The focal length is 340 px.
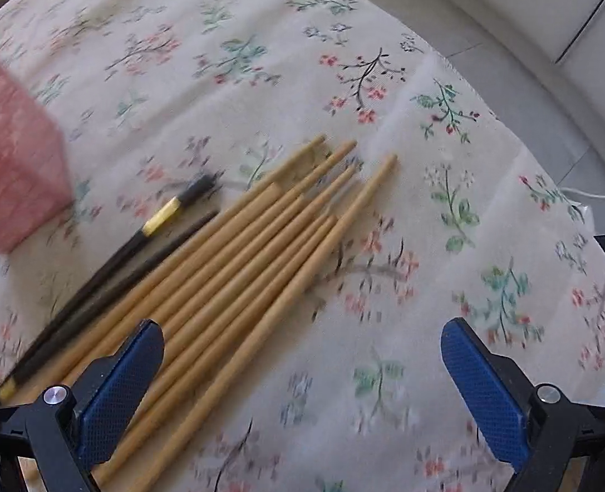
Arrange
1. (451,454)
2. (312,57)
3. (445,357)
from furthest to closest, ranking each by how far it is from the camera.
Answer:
(312,57) > (451,454) > (445,357)

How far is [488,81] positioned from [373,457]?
2.028ft

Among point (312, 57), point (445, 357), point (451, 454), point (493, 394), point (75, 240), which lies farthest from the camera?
point (312, 57)

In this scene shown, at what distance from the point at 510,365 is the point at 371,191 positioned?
10.2cm

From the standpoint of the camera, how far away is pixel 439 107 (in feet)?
0.563

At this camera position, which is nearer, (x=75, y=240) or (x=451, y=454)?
(x=451, y=454)

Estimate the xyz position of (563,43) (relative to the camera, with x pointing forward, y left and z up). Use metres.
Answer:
(0.372, -0.441, 0.333)

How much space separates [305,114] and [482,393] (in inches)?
5.99

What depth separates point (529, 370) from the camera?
0.451 feet

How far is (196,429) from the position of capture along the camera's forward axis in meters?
0.133

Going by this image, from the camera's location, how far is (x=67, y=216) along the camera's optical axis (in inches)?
6.24

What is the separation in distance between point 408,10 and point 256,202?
0.638 metres

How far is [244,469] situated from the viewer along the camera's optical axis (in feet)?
0.423

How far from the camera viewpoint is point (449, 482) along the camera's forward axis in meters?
0.124

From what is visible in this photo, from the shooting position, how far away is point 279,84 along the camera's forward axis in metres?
0.177

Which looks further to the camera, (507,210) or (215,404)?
(507,210)

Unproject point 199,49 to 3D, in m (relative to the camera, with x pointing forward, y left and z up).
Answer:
(0.185, 0.066, 0.124)

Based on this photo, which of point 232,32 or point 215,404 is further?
point 232,32

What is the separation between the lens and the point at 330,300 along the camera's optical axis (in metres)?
0.150

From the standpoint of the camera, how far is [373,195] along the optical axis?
0.529 ft

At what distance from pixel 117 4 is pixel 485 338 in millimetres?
345

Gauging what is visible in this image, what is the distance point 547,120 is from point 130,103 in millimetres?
653

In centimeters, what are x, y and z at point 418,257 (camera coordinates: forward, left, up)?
(15.4, -5.4, -0.6)
